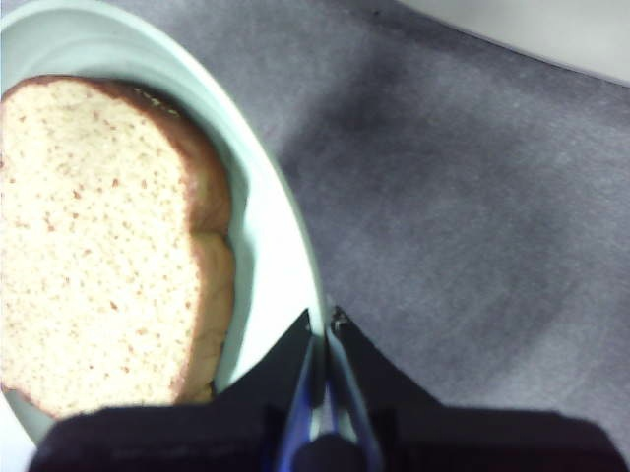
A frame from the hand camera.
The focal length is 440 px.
- line length the plate @ (271, 226) to the spot at pixel (38, 132): 0.094 m
- the plate @ (271, 226) vs the spot at pixel (129, 387) nearer: the plate @ (271, 226)
- depth of the spot at pixel (371, 22): 0.297 m
